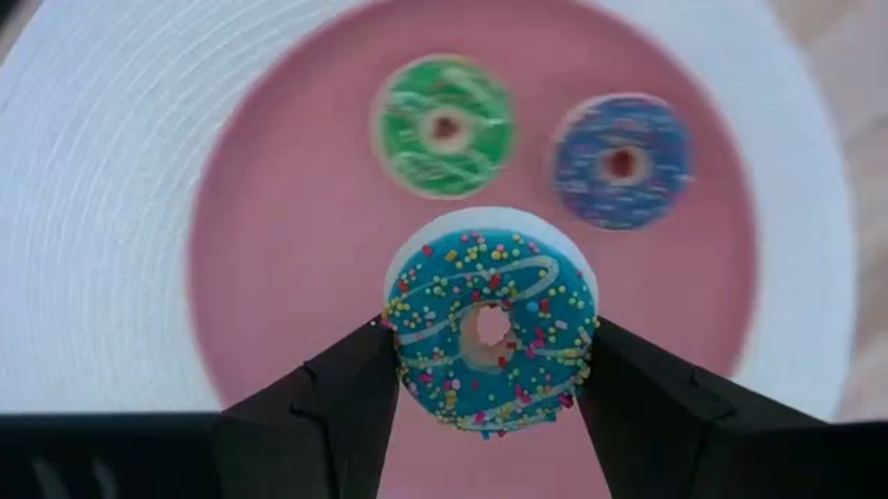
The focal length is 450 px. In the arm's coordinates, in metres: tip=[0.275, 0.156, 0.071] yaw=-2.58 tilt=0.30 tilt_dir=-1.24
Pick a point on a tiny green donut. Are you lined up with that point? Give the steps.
Tiny green donut: pixel (447, 125)
Spot straight below the gripper: (488, 332)
Offset right in the image: about -0.006 m
Offset up in the image: about 0.062 m
Image right, in the arm's axes = (cos(yaw), sin(yaw)) = (cos(-2.58), sin(-2.58)) = (-0.846, -0.533)
Image up, in the arm's axes = (-sin(yaw), cos(yaw)) = (0.533, -0.846)
Move = offset right * image right + offset up * image up = -0.006 * (-0.846, -0.533) + 0.062 * (0.533, -0.846) = (0.038, -0.049) m
Goal = tip + move = (0.275, 0.156) + (0.038, -0.049) = (0.313, 0.107) m
Distance to move = sqrt(0.038^2 + (-0.049)^2) = 0.062 m
Lined up (within 0.02 m)? 0.062 >= 0.02, so no
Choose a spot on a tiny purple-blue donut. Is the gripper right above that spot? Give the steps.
Tiny purple-blue donut: pixel (622, 161)
Spot straight below the gripper: (488, 332)
Offset right in the image: about 0.056 m
Offset up in the image: about 0.049 m
Image right, in the arm's axes = (cos(yaw), sin(yaw)) = (cos(-2.58), sin(-2.58)) = (-0.846, -0.533)
Image up, in the arm's axes = (-sin(yaw), cos(yaw)) = (0.533, -0.846)
Move = offset right * image right + offset up * image up = 0.056 * (-0.846, -0.533) + 0.049 * (0.533, -0.846) = (-0.021, -0.071) m
Goal = tip + move = (0.275, 0.156) + (-0.021, -0.071) = (0.254, 0.085) m
Distance to move = sqrt((-0.021)^2 + (-0.071)^2) = 0.074 m
Lined up (within 0.02 m)? 0.074 >= 0.02, so no
